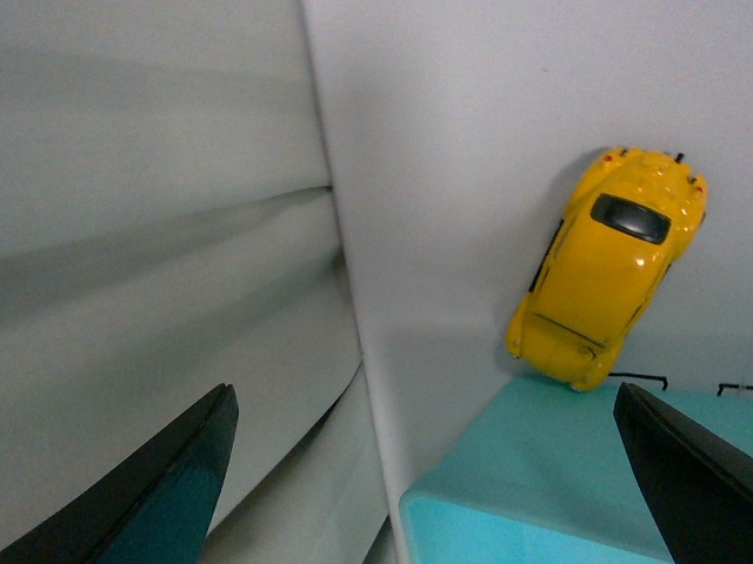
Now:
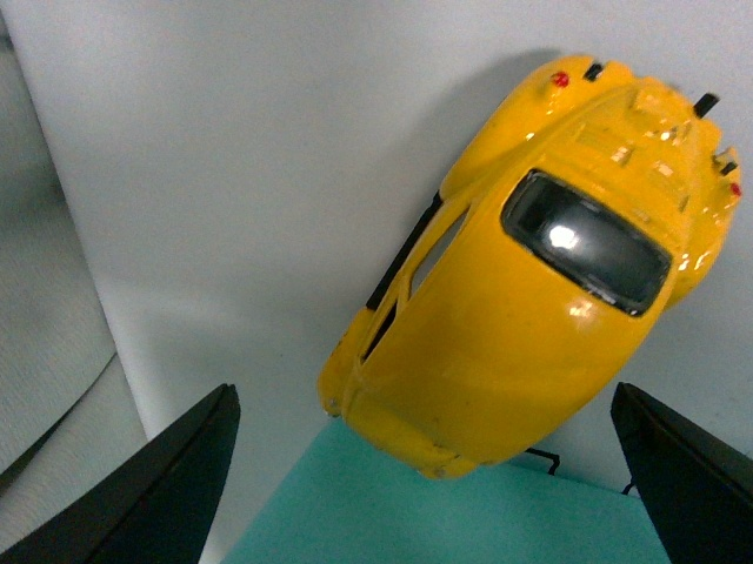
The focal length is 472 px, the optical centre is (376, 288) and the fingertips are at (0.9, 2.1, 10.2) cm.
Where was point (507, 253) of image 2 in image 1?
[596, 227]
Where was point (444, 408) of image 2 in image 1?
[578, 306]
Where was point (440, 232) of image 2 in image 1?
[564, 231]
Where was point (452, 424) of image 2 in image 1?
[583, 313]
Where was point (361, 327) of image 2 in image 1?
[529, 297]
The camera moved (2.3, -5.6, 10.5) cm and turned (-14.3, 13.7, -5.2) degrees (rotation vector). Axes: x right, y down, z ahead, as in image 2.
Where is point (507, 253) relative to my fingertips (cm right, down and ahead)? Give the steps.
Same point in image 1: (596, 227)
Lens distortion: small
Without the rotation = (596, 227) rotated by (14.3, -13.7, 5.2) degrees = (488, 126)
Parallax in y = 126 - 253 = -127 px
Pixels from centre = 126 - 288 = -162 px
Depth = (focal length * move down - pixels from centre * move ahead) / parallax = (472 * (-5.6) - (-162) * 10.5) / (-127) = (-2643.2 - (-1701)) / (-127) = -942.2 / (-127) = 7.4 cm
Right of the camera = (x - centre x) * depth / focal length = (507 - 376) * 7.4 / 472 = 2.1 cm
Down from the camera = (y - centre y) * depth / focal length = (253 - 288) * 7.4 / 472 = -0.5 cm
From the fingertips = (right, down, depth) - fingertips = (2.1, -0.5, 7.4) - (0.9, 2.1, 10.2) = (1.2, -2.6, -2.8) cm
Would closing now pinch that exact spot? no
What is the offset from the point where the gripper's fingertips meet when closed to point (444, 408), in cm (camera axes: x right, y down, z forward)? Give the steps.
Same point in image 1: (578, 306)
Lens distortion: small
Without the rotation = (578, 306) rotated by (14.3, -13.7, 5.2) degrees = (460, 202)
Parallax in y = 202 - 408 = -206 px
Pixels from centre = 202 - 288 = -86 px
Depth = (focal length * move down - pixels from centre * move ahead) / parallax = (472 * (-5.6) - (-86) * 10.5) / (-206) = (-2643.2 - (-903)) / (-206) = -1740.2 / (-206) = 8.4 cm
Right of the camera = (x - centre x) * depth / focal length = (444 - 376) * 8.4 / 472 = 1.2 cm
Down from the camera = (y - centre y) * depth / focal length = (408 - 288) * 8.4 / 472 = 2.1 cm
From the fingertips = (right, down, depth) - fingertips = (1.2, 2.1, 8.4) - (0.9, 2.1, 10.2) = (0.3, 0.0, -1.8) cm
Would closing now pinch that exact spot? yes
